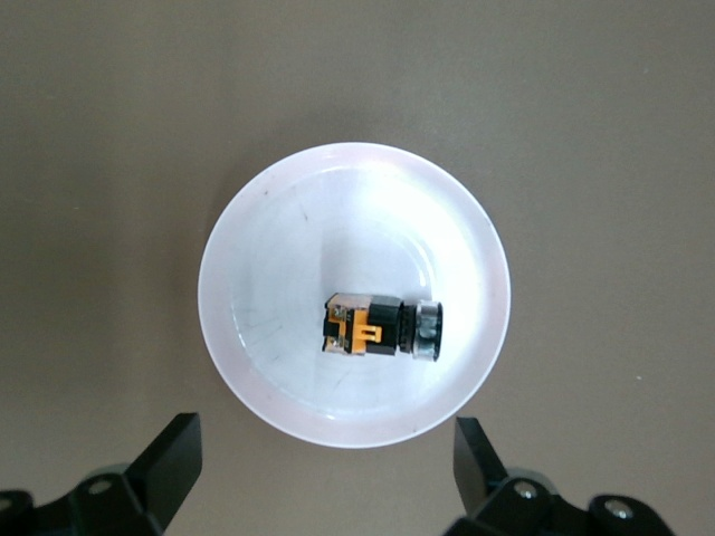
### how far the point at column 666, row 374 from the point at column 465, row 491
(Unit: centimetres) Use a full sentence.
A string stretched from the point at column 666, row 374 to the point at column 465, row 491 would measure 22.5 cm.

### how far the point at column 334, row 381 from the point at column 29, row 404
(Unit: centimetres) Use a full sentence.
A string stretched from the point at column 334, row 381 to the point at column 29, row 404 would measure 20.4 cm.

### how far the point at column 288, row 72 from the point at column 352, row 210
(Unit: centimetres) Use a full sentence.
A string stretched from the point at column 288, row 72 to the point at column 352, row 210 would measure 9.0 cm.

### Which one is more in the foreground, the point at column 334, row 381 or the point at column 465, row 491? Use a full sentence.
Of the point at column 334, row 381 and the point at column 465, row 491, the camera is closer to the point at column 465, row 491.

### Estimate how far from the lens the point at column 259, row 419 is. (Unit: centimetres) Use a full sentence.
Relative to the camera, the point at column 259, row 419 sits at a depth of 28.6 cm.

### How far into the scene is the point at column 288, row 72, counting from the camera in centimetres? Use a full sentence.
Measured from the camera, the point at column 288, row 72 is 25.4 cm away.

